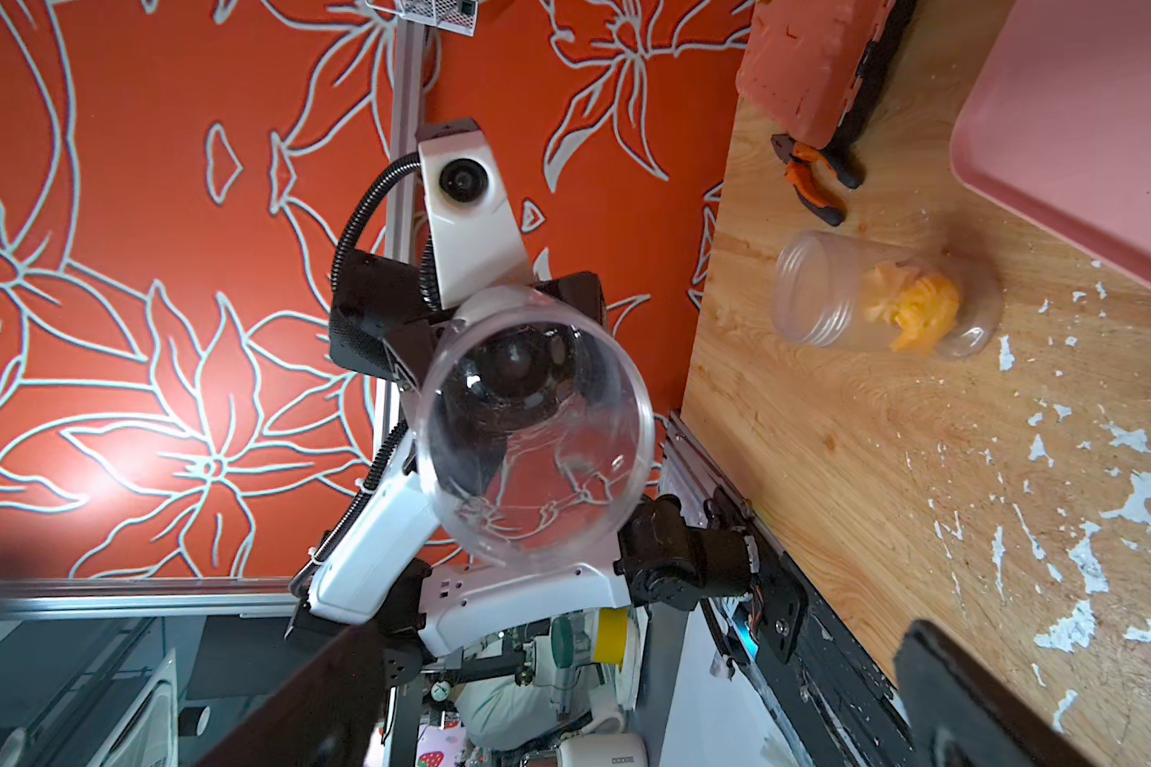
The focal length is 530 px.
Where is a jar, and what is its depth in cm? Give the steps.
Pixel: (861, 294)
Edge pixels: (775, 283), (1001, 310)
Span in pixels = sqrt((1001 - 775)**2 + (310 - 283)**2) = 228 px
True span ~ 14.0 cm
Depth = focal length * true span / span in pixels = 530 * 14.0 / 228 = 32.5 cm
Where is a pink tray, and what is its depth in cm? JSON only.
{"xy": [1025, 135], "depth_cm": 31.9}
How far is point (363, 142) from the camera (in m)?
0.67
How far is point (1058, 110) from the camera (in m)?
0.30
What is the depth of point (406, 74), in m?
0.65
